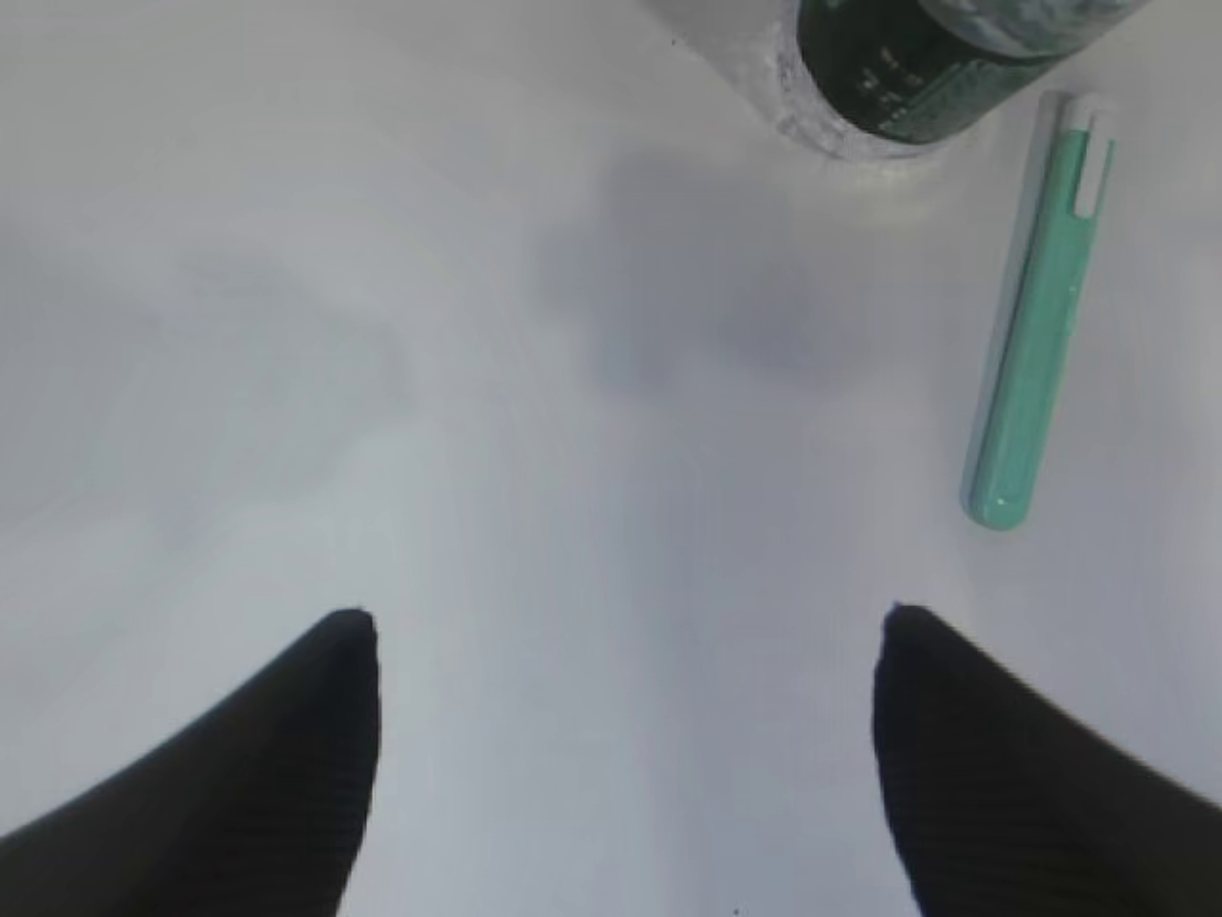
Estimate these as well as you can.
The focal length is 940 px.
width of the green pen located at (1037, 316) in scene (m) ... 0.016
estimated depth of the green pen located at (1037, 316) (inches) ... 10.6
